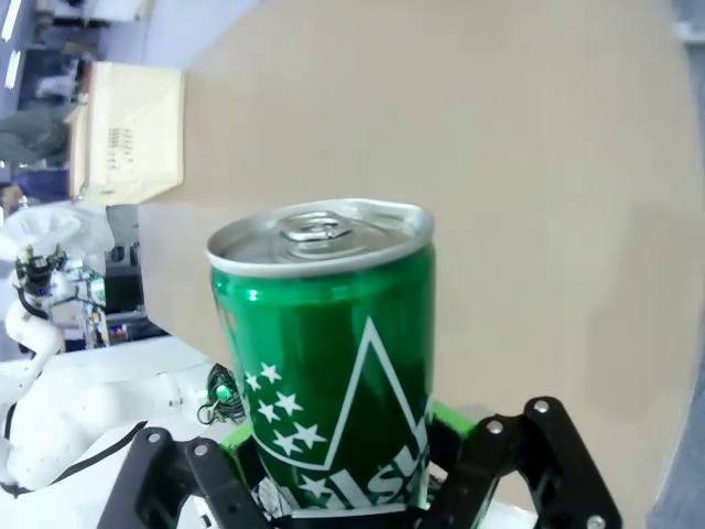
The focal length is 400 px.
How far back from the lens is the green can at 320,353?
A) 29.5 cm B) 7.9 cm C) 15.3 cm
B) 7.9 cm
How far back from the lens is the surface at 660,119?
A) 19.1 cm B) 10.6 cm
A) 19.1 cm
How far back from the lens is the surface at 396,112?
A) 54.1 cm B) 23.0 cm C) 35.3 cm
C) 35.3 cm
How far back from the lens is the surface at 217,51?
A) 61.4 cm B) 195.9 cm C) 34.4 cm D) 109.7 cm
A) 61.4 cm
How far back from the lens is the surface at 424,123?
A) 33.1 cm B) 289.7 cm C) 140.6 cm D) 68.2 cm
A) 33.1 cm
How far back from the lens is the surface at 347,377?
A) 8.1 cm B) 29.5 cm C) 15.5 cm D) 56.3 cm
A) 8.1 cm
